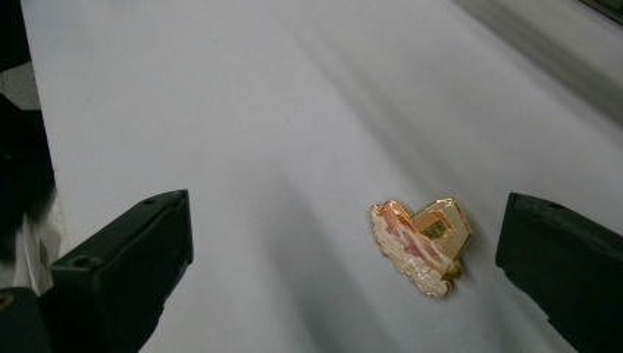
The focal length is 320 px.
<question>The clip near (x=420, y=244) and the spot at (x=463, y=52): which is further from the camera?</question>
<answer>The spot at (x=463, y=52) lies farther out.</answer>
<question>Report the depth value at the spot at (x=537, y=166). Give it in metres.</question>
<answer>The spot at (x=537, y=166) sits about 0.115 meters away.</answer>
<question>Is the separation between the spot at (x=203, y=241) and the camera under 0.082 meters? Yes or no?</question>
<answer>no</answer>
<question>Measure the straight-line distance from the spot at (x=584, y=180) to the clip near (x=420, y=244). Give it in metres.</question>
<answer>0.060 meters or so.</answer>
